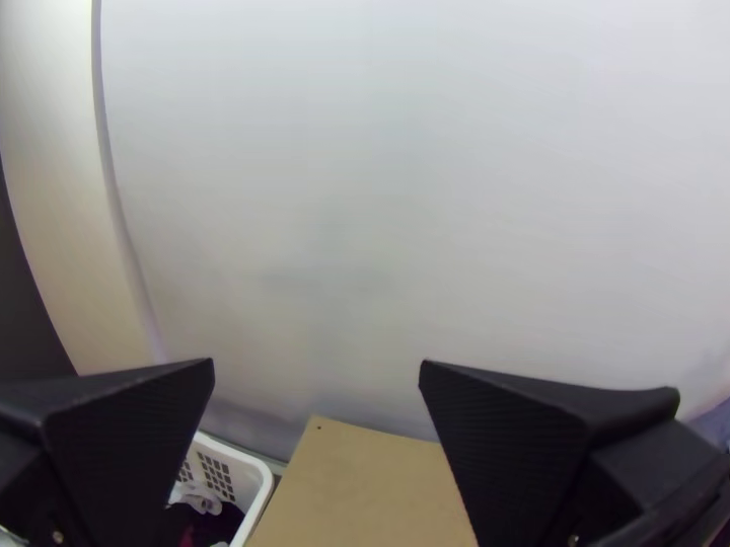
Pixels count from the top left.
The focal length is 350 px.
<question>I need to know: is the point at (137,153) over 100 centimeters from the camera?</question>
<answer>no</answer>
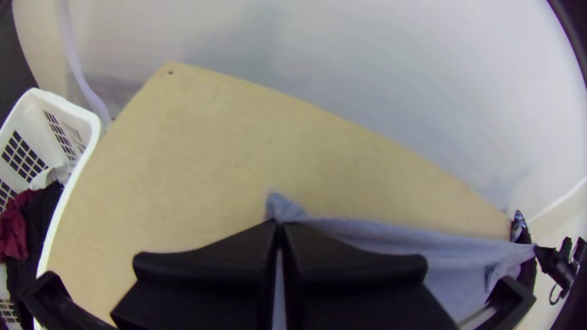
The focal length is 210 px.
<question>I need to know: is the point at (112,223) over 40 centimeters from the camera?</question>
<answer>no</answer>
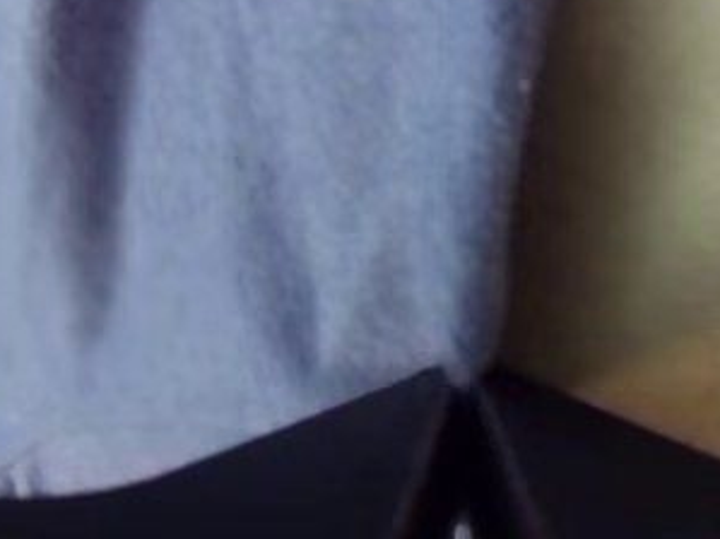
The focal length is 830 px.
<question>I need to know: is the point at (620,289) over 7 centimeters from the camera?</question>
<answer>yes</answer>
